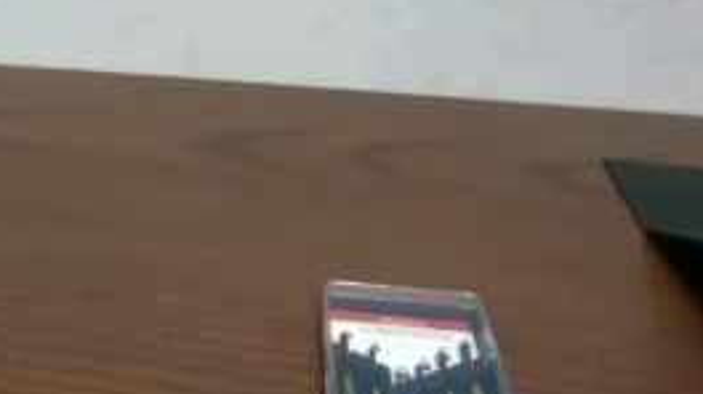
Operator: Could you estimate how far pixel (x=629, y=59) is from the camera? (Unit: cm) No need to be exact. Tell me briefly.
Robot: Seen from the camera, pixel (x=629, y=59) lies at a depth of 62 cm.
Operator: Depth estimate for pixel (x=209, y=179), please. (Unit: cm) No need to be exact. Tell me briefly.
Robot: The distance from the camera to pixel (x=209, y=179) is 49 cm.
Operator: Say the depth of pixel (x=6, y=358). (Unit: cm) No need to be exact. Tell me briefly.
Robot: From the lens, pixel (x=6, y=358) is about 34 cm away.
